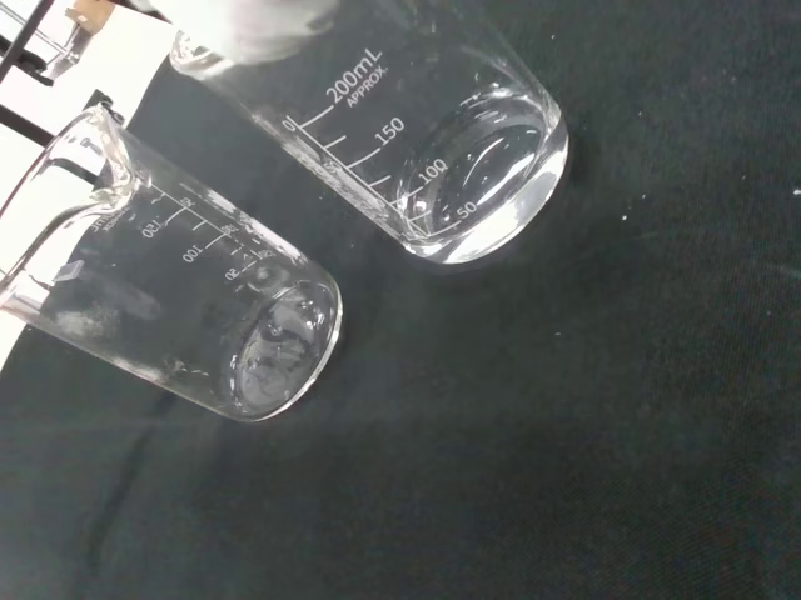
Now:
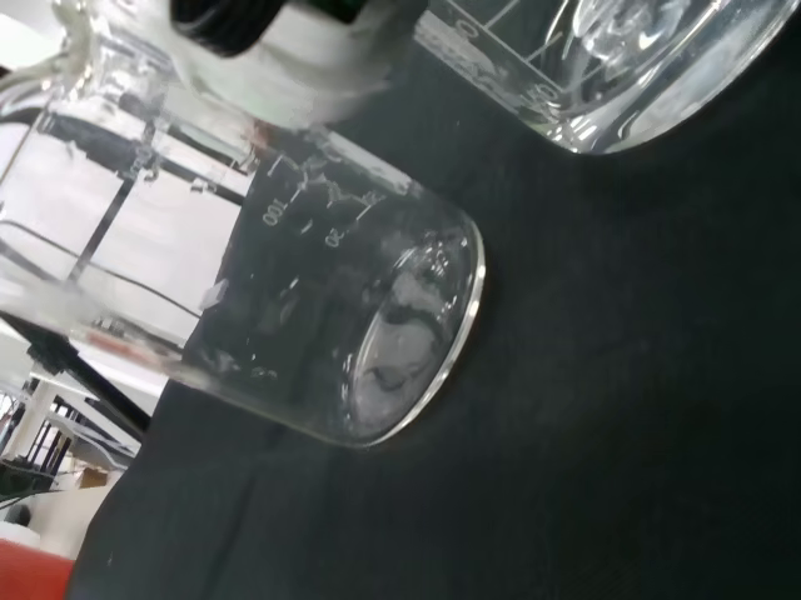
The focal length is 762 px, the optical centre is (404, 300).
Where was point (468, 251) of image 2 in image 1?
[331, 298]
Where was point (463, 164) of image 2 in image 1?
[325, 224]
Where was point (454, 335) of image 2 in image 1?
[321, 353]
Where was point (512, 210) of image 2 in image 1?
[361, 273]
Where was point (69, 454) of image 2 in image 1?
out of view
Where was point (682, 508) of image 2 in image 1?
[444, 464]
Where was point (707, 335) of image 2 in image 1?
[464, 378]
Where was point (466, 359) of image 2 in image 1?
[328, 370]
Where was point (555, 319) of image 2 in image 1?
[386, 354]
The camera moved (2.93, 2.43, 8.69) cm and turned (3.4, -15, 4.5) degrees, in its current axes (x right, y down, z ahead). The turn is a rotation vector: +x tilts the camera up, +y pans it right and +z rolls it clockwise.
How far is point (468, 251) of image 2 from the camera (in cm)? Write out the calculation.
Match in image 1: (331, 298)
Lens distortion: small
With the camera's turn undone = (331, 298) rotated by (-3.4, 15, -4.5) degrees = (534, 342)
Shift in y = 342 - 251 = 91 px
Pixels from centre = 342 - 300 = 42 px
Depth = (focal length × move down - pixels from centre × move ahead) / shift = (762 × 2.43 - 42 × 8.69) / 91 = (1851.66 - 364.98) / 91 = 1486.68 / 91 = 16.3 cm
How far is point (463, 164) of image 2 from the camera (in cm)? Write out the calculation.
Match in image 1: (325, 224)
Lens distortion: small
With the camera's turn undone = (325, 224) rotated by (-3.4, 15, -4.5) degrees = (522, 268)
Shift in y = 268 - 164 = 104 px
Pixels from centre = 268 - 300 = -32 px
Depth = (focal length × move down - pixels from centre × move ahead) / shift = (762 × 2.43 - (-32) × 8.69) / 104 = (1851.66 - (-278.08)) / 104 = 2129.74 / 104 = 20.5 cm
